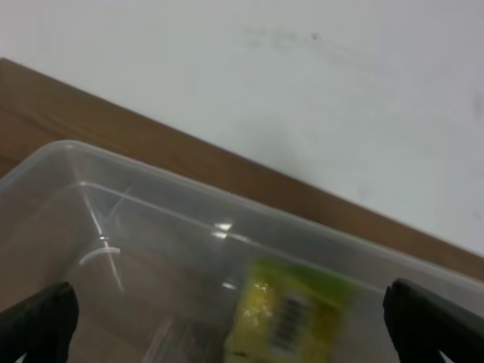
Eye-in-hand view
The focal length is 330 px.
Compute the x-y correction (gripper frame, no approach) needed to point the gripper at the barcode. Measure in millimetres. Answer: 37 millimetres right and 79 millimetres down
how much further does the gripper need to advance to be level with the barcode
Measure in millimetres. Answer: about 67 millimetres
